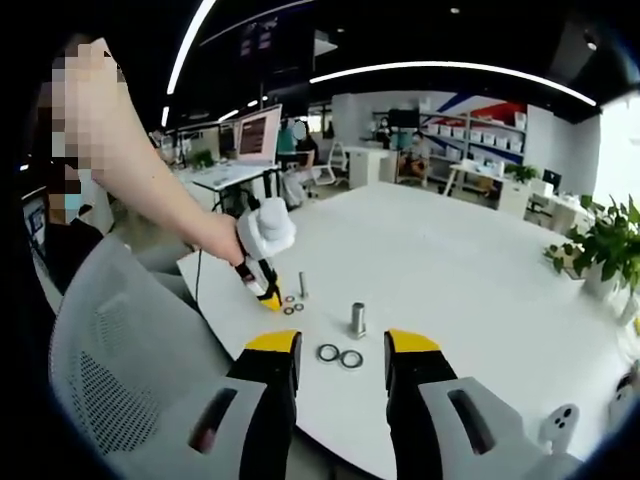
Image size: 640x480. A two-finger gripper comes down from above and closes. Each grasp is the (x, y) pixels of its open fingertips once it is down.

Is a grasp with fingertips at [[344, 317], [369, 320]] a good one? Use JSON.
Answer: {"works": true}

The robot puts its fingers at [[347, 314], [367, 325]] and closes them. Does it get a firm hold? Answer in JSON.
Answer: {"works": true}

